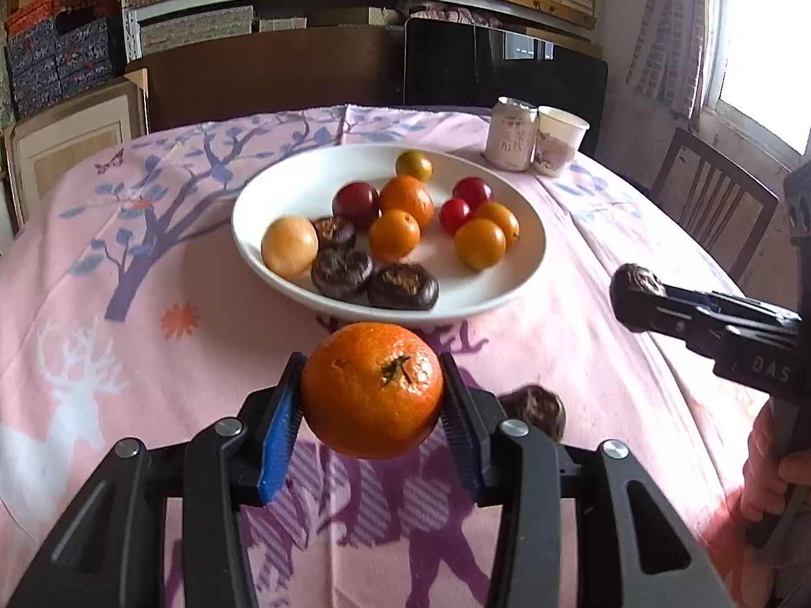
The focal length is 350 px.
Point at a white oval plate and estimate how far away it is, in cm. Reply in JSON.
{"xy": [301, 184], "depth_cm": 32.6}
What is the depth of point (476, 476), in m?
0.066
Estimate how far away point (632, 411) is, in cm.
17.0
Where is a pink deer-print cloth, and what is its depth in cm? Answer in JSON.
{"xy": [124, 318], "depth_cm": 21.2}
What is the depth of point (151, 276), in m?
0.247
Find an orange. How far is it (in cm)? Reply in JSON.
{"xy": [373, 384], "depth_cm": 9.3}
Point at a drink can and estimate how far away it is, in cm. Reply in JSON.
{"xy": [515, 120], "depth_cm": 37.8}
